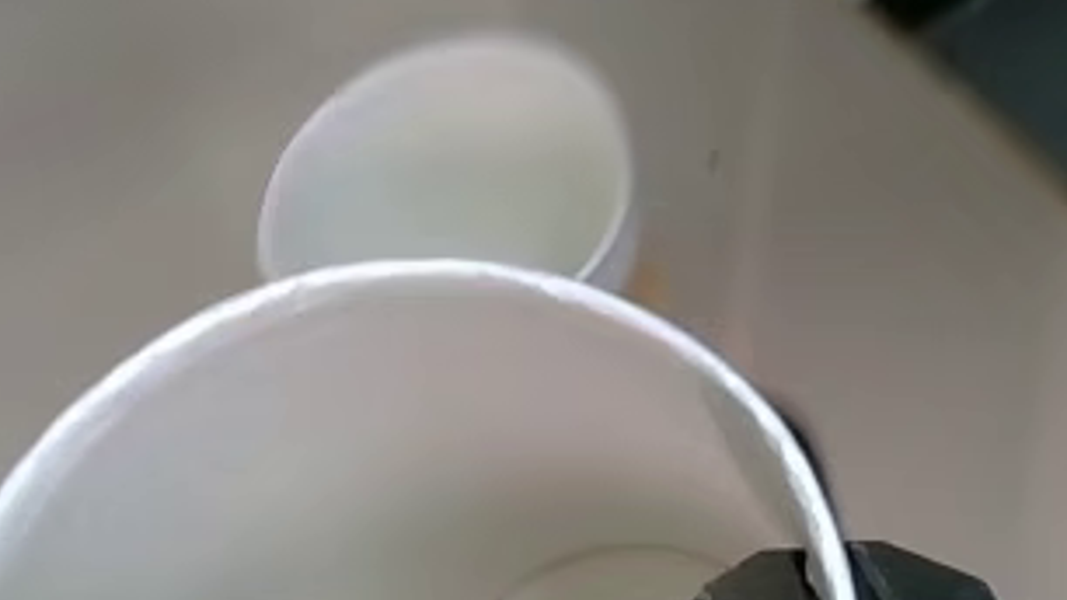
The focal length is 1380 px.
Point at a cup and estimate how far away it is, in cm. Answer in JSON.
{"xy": [479, 144], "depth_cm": 27.4}
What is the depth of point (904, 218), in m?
0.324
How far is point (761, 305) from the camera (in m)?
0.323
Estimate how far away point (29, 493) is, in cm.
9.6
